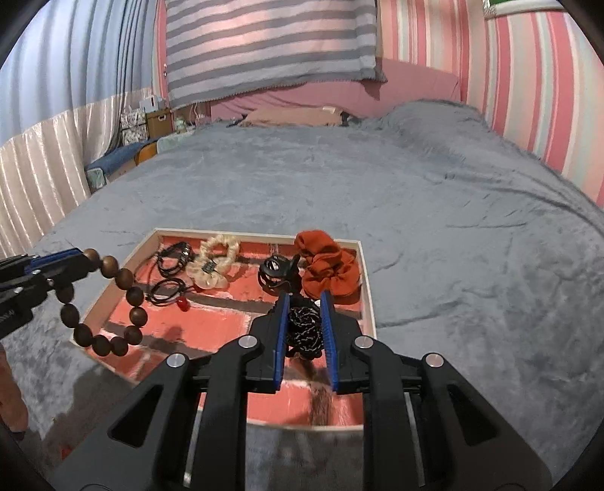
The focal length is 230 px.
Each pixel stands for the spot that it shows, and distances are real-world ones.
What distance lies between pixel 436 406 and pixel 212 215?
1.514 ft

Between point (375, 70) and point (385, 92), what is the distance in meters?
0.225

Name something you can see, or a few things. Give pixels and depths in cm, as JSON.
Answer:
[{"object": "pink pillow", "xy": [295, 115], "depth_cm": 141.6}, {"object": "pink headboard", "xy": [415, 89], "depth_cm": 131.6}, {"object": "shallow tray", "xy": [364, 289], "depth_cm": 25.7}]

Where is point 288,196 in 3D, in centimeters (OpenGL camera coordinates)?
(-2.9, 9.4, -49.9)

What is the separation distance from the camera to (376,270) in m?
0.315

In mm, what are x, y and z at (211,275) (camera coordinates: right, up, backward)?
(-118, -46, -288)

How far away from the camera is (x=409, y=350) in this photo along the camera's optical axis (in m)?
0.208

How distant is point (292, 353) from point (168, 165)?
885 millimetres

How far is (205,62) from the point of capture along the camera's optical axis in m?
1.336

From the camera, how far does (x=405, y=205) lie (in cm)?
46.8

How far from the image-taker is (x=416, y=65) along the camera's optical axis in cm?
123.9

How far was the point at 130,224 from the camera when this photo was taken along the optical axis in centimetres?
42.3

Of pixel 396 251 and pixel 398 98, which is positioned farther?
pixel 398 98

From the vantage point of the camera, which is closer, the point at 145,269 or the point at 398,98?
the point at 145,269

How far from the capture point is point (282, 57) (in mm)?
1305

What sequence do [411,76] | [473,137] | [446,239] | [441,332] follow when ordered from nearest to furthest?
[441,332], [446,239], [473,137], [411,76]

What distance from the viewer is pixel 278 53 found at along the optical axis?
1286 millimetres

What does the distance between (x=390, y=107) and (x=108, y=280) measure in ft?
5.971
